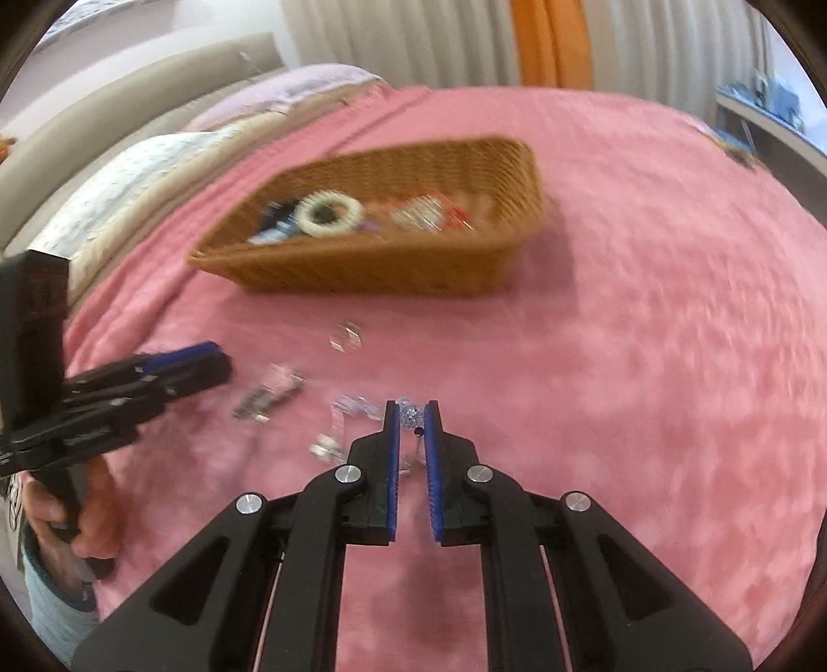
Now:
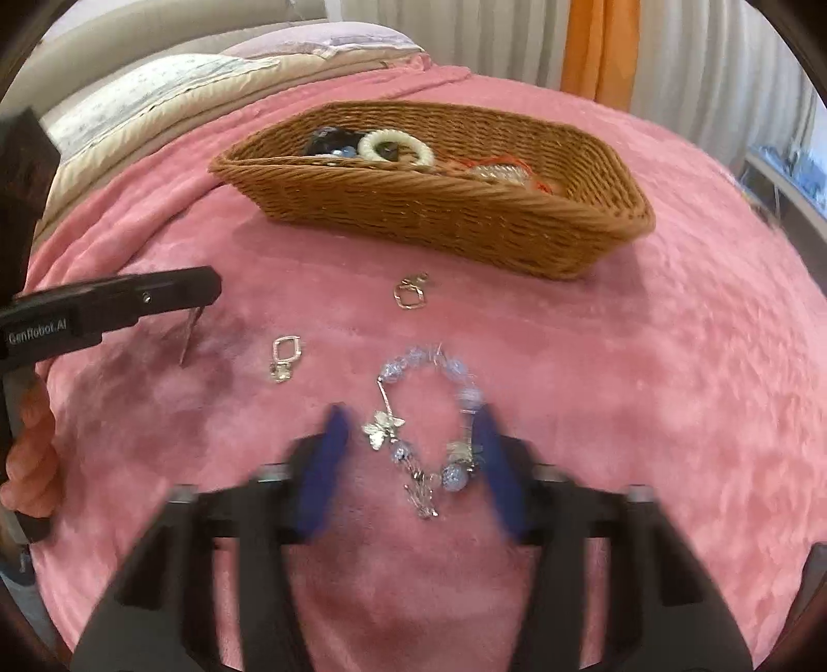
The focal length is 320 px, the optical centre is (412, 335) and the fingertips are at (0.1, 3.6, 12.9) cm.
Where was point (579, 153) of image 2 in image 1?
[503, 161]
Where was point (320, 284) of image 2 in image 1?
[282, 342]
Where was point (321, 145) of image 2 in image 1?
[271, 221]
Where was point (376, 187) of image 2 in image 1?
[309, 260]
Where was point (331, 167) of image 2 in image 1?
[272, 251]
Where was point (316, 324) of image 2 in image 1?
[279, 377]
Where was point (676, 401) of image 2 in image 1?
[601, 391]
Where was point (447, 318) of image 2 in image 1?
[375, 355]
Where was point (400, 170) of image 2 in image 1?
[327, 239]
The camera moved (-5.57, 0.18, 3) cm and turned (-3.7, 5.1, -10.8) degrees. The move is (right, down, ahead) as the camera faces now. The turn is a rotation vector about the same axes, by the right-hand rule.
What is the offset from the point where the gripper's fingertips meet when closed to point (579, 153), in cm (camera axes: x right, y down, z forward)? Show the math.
Same point in image 1: (503, 161)
Lens distortion: too large to triangulate
Depth ~ 21.8 cm
Right of the camera ~ 14.6 cm
Down from the camera ~ -15.9 cm
From the fingertips = (right, down, depth) - fingertips = (14.6, -15.9, 21.8) - (0.1, 3.6, 12.9) = (14.5, -19.5, 8.9) cm
Between the fingers? no
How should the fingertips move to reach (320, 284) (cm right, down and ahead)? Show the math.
Same point in image 1: (282, 342)
Lens distortion: too large to triangulate
Depth ~ 17.0 cm
Right of the camera ~ -5.1 cm
Down from the camera ~ -2.8 cm
From the fingertips = (right, down, depth) - fingertips = (-5.1, -2.8, 17.0) - (0.1, 3.6, 12.9) = (-5.2, -6.4, 4.1) cm
Between the fingers? no
